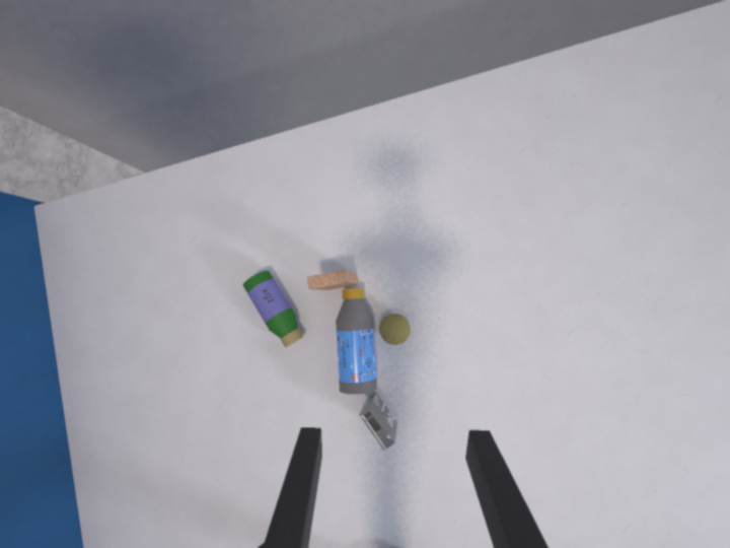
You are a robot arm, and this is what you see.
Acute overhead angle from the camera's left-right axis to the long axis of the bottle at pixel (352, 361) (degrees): 87
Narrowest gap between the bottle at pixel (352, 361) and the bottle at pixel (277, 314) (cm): 5
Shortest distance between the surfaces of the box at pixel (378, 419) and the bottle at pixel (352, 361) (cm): 1
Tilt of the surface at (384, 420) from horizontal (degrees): 89
